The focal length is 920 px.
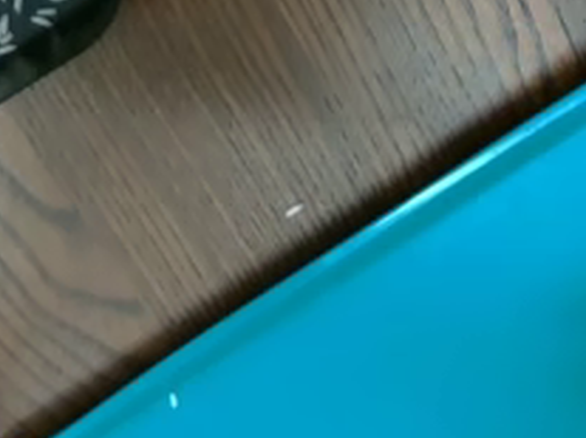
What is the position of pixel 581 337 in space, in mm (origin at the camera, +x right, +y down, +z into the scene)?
(99, 42, 324)

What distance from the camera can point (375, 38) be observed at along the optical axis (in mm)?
290

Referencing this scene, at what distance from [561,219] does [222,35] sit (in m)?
0.126

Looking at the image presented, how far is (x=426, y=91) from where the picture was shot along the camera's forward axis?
0.296 metres

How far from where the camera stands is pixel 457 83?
29.6 centimetres

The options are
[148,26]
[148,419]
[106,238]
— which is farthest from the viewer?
[148,419]

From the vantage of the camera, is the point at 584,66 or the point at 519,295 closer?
the point at 584,66

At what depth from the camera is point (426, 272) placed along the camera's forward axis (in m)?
0.314

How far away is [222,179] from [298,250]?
0.116 feet

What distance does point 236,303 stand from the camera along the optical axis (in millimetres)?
317

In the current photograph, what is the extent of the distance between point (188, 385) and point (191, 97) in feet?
0.338

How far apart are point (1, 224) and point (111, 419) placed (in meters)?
0.079

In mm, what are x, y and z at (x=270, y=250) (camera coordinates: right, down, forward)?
(-8, 11, 311)

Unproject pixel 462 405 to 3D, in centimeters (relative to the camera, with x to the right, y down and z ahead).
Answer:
(6.0, 6.7, 33.0)

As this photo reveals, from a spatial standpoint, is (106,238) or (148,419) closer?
(106,238)

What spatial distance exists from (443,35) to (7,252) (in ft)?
0.523

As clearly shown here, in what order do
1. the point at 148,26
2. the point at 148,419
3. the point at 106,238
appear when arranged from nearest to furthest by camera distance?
the point at 148,26 < the point at 106,238 < the point at 148,419

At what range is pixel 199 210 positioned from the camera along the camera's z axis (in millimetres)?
305

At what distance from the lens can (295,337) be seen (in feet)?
1.049

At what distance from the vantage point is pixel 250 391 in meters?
0.325

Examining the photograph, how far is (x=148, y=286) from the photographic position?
12.34 inches
